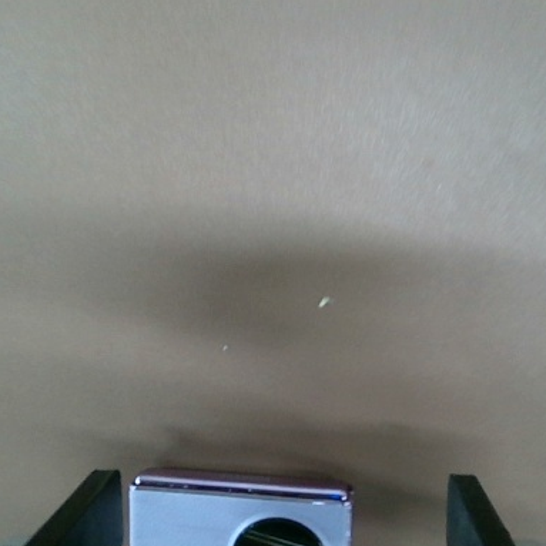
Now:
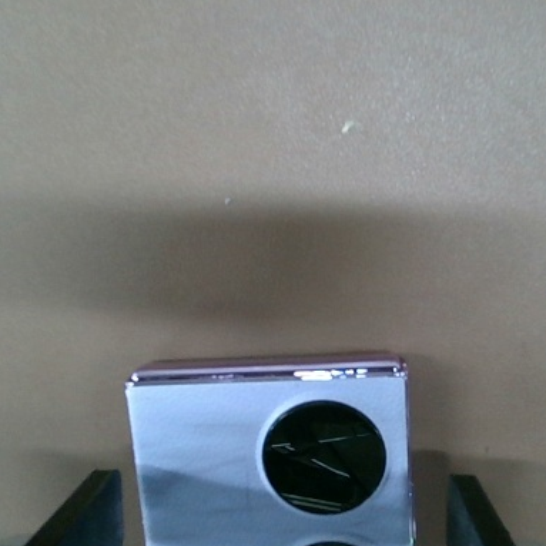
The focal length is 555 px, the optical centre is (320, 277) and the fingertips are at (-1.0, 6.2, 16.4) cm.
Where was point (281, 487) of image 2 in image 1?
out of view
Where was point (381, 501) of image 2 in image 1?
out of view
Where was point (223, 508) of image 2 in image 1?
out of view
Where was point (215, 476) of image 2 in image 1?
out of view
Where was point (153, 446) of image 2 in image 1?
[145, 539]
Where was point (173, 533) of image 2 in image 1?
out of view
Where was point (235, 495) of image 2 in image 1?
out of view
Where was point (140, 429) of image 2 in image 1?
[138, 523]
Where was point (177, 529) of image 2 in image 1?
out of view
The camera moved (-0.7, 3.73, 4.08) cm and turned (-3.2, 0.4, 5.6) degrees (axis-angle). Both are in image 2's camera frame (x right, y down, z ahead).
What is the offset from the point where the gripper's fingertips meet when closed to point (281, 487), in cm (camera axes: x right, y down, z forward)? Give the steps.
Same point in image 1: out of view, so can't triangulate
Estimated depth ≈ 14.6 cm
Right of the camera = (x − centre x) × depth / focal length = (281 − 320) × 14.6 / 555 = -1.0 cm
Down from the camera = (y − centre y) × depth / focal length = (487 − 277) × 14.6 / 555 = 5.5 cm
Offset = (right, down, depth) − fingertips = (-1.0, 5.5, 14.6) − (-1.0, 6.2, 16.4) = (0.0, -0.7, -1.8) cm
Between the fingers? yes
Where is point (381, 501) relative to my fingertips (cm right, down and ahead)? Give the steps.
Same point in image 1: out of view, so can't triangulate
Estimated depth ≈ 14.5 cm
Right of the camera = (x − centre x) × depth / focal length = (381 − 320) × 14.5 / 555 = 1.6 cm
Down from the camera = (y − centre y) × depth / focal length = (501 − 277) × 14.5 / 555 = 5.9 cm
Offset = (right, down, depth) − fingertips = (1.6, 5.9, 14.5) − (-1.0, 6.2, 16.4) = (2.6, -0.3, -1.9) cm
Between the fingers? maybe
